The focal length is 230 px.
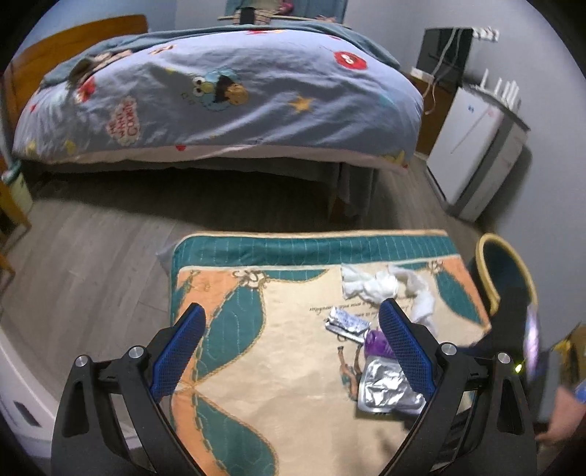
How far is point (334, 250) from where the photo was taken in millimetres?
343

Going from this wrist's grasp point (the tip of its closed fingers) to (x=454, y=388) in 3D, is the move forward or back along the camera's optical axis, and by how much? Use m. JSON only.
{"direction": "back", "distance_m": 0.085}

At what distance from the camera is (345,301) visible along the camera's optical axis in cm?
30.1

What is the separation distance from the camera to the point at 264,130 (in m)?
0.457

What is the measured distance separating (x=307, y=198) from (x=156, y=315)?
60.1 cm

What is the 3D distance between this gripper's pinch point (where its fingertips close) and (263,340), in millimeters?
152

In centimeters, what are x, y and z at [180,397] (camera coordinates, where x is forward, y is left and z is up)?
(18.6, 12.8, -17.6)

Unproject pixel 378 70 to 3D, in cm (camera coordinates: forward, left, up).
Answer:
(37.7, -19.4, 39.1)

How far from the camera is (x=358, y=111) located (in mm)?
396

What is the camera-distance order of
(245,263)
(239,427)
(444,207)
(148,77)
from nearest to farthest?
(239,427)
(245,263)
(148,77)
(444,207)

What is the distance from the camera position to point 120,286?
473mm

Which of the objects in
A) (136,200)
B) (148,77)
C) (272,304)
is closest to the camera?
(272,304)

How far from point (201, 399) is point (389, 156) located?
0.526 metres

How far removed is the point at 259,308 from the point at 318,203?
554 mm

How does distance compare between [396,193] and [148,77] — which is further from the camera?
[396,193]

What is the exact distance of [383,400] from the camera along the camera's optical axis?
0.632 ft

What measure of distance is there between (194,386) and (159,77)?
68.1 cm

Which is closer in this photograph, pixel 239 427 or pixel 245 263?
pixel 239 427

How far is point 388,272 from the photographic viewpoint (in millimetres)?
336

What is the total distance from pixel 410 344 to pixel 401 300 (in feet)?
0.874

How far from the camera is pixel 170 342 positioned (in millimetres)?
75

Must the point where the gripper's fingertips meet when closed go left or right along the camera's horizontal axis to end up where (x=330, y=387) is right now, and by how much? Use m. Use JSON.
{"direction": "right", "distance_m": 0.044}

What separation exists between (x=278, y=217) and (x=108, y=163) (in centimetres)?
68.4

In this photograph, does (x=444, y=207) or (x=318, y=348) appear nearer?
(x=318, y=348)

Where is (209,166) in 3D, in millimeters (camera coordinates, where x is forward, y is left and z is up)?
(594, 242, 218)

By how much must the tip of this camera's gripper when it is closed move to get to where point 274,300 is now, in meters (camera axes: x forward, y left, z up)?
(0.158, 0.025, -0.042)

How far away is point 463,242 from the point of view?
778 mm
